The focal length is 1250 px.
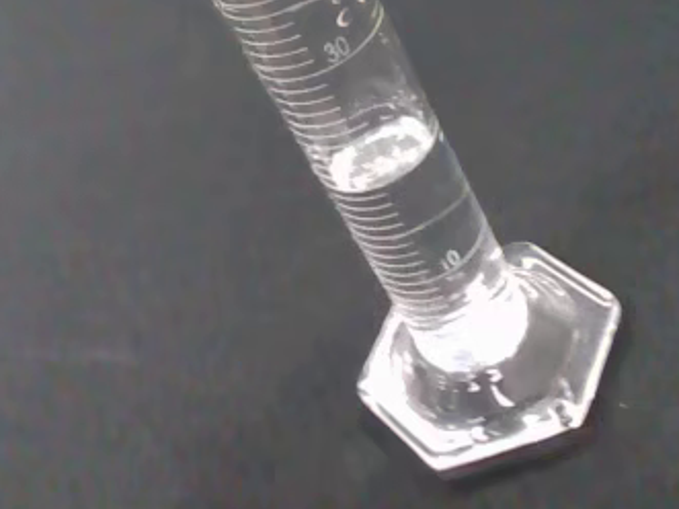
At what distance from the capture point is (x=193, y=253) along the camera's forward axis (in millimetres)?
368

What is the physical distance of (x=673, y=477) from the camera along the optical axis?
256 millimetres

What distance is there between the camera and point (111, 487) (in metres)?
0.32

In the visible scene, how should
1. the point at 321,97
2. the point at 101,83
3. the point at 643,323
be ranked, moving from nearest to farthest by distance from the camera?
1. the point at 321,97
2. the point at 643,323
3. the point at 101,83

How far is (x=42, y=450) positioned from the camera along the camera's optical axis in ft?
1.11

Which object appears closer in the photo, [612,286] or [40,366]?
[612,286]

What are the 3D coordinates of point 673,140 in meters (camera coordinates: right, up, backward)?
(0.086, 0.029, -0.321)

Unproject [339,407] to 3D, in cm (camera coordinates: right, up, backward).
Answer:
(0.0, -3.7, -30.5)

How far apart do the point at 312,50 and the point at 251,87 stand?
19.4 cm

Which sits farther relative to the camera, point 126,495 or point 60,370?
point 60,370

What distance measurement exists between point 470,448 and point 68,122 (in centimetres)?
22.9

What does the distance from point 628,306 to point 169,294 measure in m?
0.14

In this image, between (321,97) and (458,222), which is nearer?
(321,97)

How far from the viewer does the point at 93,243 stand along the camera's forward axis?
392 mm

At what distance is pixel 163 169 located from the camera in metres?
0.40

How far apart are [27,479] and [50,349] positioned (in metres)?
0.04

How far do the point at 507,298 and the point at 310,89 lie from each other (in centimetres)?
7.4

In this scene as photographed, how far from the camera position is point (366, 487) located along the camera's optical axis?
28.6 cm

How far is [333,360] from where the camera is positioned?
0.32 metres

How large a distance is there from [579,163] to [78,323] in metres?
0.15

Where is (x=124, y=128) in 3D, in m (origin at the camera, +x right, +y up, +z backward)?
(-0.074, 0.043, -0.430)

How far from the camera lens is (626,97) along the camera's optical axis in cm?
33.9

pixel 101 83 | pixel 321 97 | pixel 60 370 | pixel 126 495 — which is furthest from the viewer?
pixel 101 83
